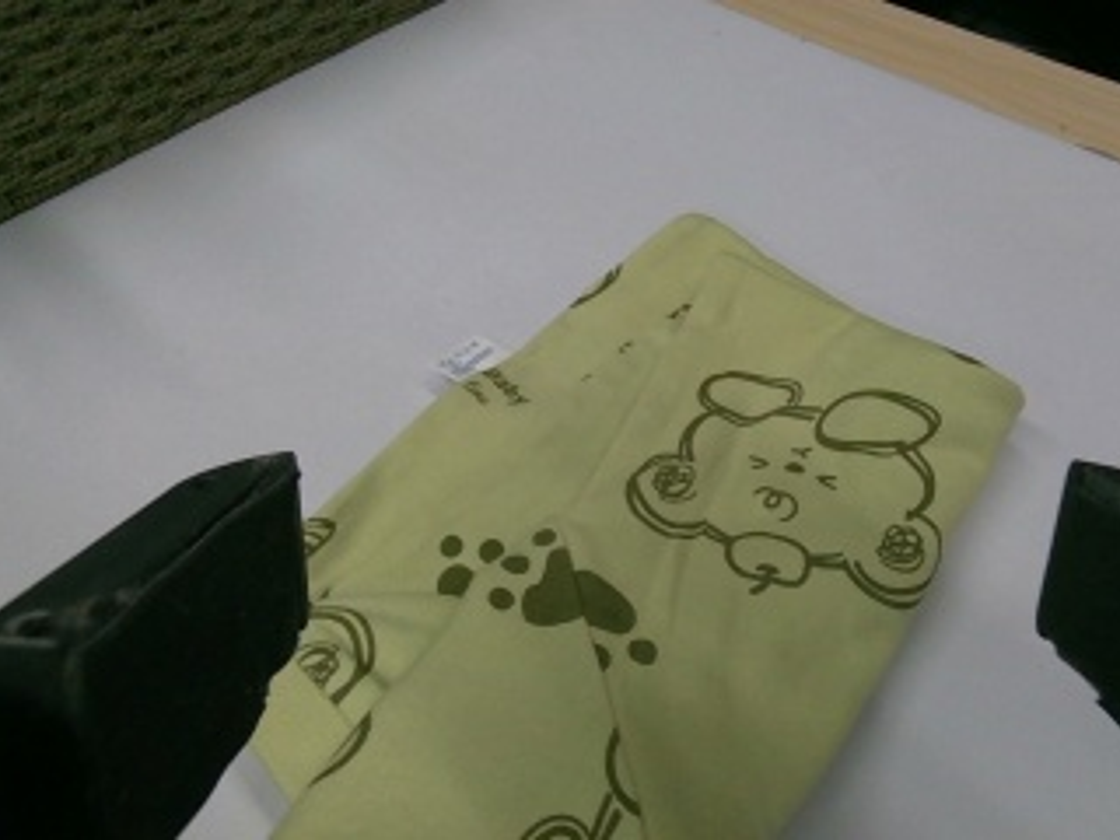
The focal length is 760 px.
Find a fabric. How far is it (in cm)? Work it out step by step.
Location: (628, 551)
Edges: (374, 461), (852, 718)
Span in pixels = √((852 - 374)² + (718 - 461)²) = 543 px
Physical span ≈ 15.5 cm
Distance from the camera = focal length × physical span / span in pixels = 760 × 15.5 / 543 = 21.7 cm
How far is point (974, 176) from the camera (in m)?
0.324
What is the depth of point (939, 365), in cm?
22.8
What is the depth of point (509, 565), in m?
0.196
